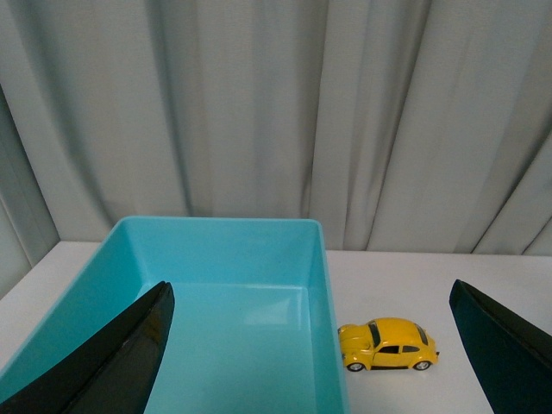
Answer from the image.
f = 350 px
From the camera's viewpoint, the farther of the yellow beetle toy at [387, 344] and pixel [100, 129] is pixel [100, 129].
By my estimate, pixel [439, 261] is 20.4 inches from the camera.
Going straight from the yellow beetle toy at [387, 344] to the empty turquoise bin at [323, 294] covers 3.4 inches.
The range from the camera to the empty turquoise bin at [323, 294] is 12.7 inches.
The distance from the camera to pixel [63, 71] comes out to 15.7 inches.
